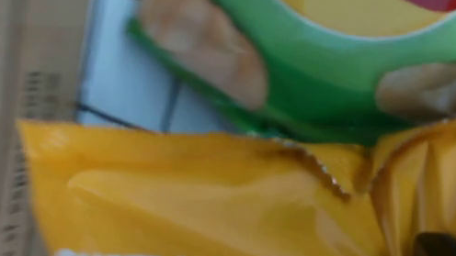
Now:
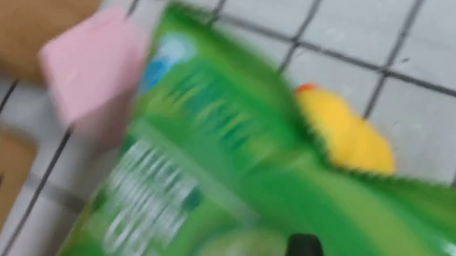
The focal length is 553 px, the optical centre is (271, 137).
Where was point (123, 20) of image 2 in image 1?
out of view
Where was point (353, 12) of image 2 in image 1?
out of view
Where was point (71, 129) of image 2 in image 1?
out of view
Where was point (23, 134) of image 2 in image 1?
out of view
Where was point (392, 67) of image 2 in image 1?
out of view
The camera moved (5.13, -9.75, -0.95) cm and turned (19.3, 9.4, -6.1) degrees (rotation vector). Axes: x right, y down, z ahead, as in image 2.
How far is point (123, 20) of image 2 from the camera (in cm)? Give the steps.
Same point in image 1: out of view, so can't triangulate
Depth: about 21.8 cm
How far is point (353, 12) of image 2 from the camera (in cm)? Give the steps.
Same point in image 1: out of view, so can't triangulate
Depth: about 23.2 cm
